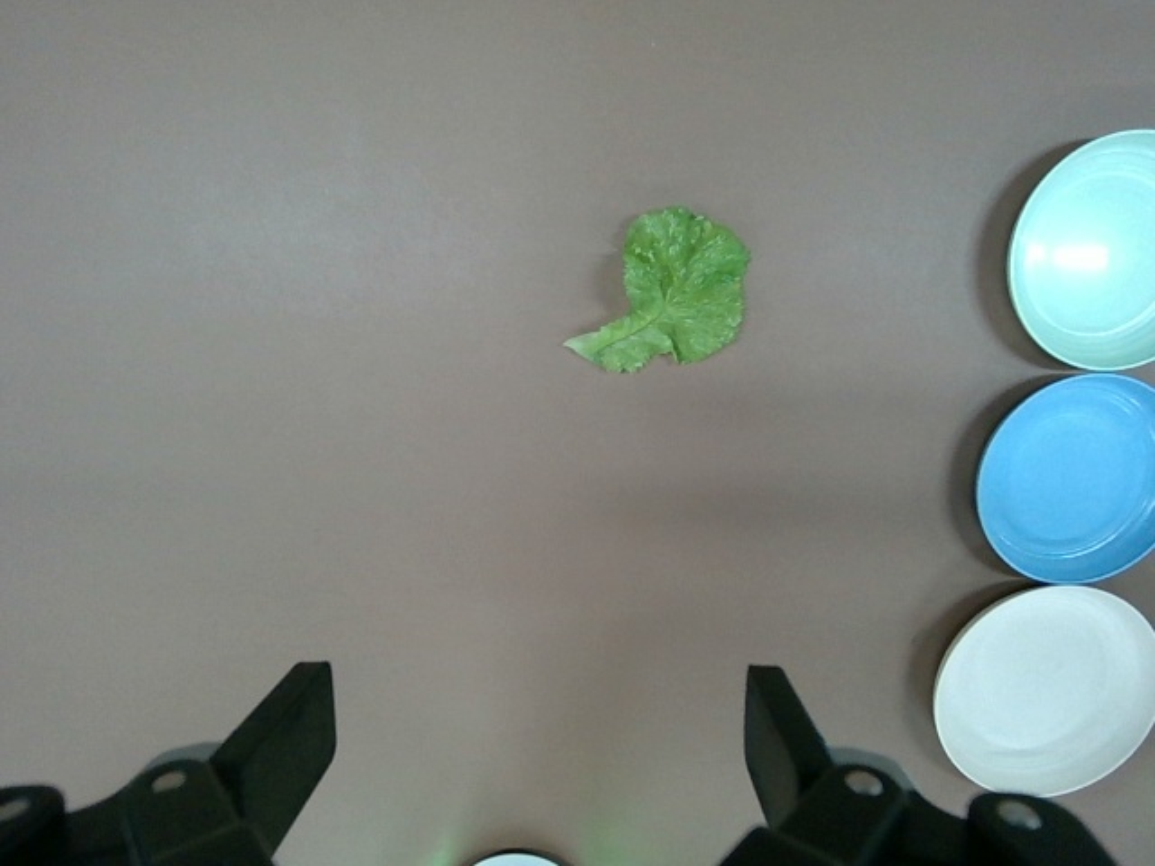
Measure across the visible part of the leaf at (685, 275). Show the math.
Real size ≈ 14.0 cm
Edge pixels: (633, 370), (715, 223)
Size in pixels = √((715 - 633)² + (370 - 223)²) = 168 px
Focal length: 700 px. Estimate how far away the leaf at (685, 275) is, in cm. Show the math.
Distance = focal length · real size / size in pixels = 700 · 14.0 / 168 = 58.3 cm
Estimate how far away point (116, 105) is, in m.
0.561
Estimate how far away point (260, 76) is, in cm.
56.1
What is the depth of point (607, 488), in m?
0.639
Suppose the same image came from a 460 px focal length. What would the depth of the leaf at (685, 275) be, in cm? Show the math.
Distance = focal length · real size / size in pixels = 460 · 14.0 / 168 = 38.3 cm
